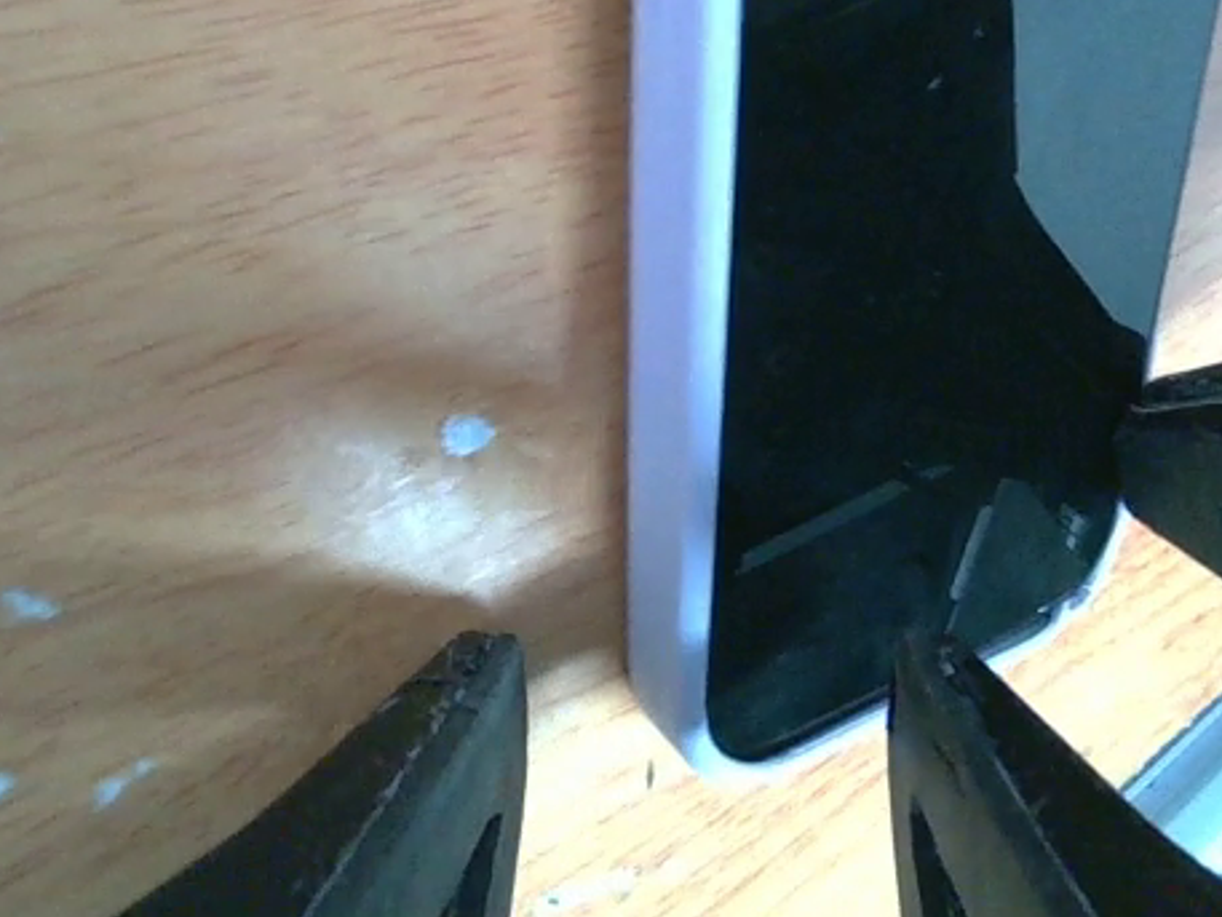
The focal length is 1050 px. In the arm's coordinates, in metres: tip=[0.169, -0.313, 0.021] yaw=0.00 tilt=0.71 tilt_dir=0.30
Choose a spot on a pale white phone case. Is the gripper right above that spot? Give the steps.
Pale white phone case: pixel (669, 356)
Going straight down, the gripper lands at: (688, 677)
Error right in the picture ≈ -0.001 m
Error up in the picture ≈ 0.032 m
Picture right, in the arm's axes = (cos(yaw), sin(yaw)) = (cos(0.00), sin(0.00)) = (1.000, 0.000)
Picture up, in the arm's axes = (-sin(yaw), cos(yaw)) = (0.000, 1.000)
Move = error right × picture right + error up × picture up = -0.001 × (1.000, 0.000) + 0.032 × (0.000, 1.000) = (-0.001, 0.032) m
Target = tip + move = (0.169, -0.313) + (-0.001, 0.032) = (0.168, -0.281) m
Length of the move = √((-0.001)² + 0.032²) = 0.032 m
Lined up (within 0.02 m)? 0.032 ≥ 0.02, so no
